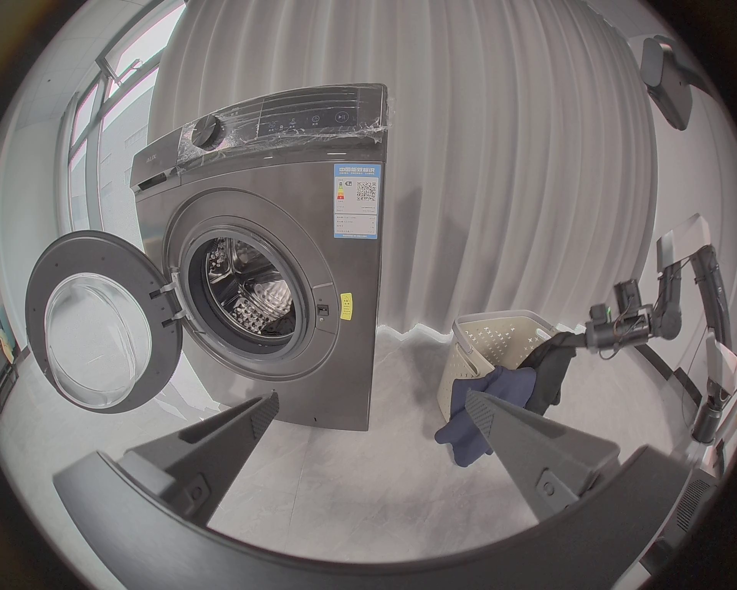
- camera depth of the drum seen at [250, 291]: 28.0 in.
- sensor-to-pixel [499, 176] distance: 27.7 in.
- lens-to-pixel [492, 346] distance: 26.2 in.
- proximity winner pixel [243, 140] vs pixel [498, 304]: Pixel [243, 140].
